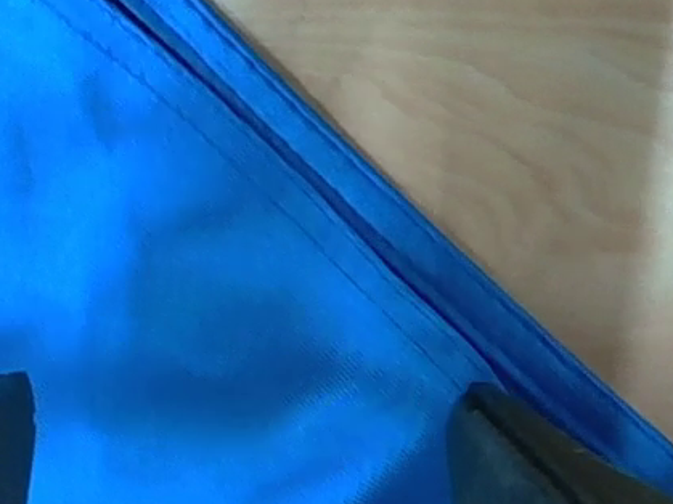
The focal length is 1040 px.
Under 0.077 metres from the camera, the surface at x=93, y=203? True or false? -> False.
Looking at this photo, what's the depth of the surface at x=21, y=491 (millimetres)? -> 143 millimetres.
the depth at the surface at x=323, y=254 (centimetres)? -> 15.5 centimetres.
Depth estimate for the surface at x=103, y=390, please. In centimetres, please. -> 16.9 centimetres.
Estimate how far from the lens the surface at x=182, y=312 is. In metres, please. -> 0.161 metres.
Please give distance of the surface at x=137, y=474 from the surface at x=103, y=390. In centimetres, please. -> 1.7 centimetres.
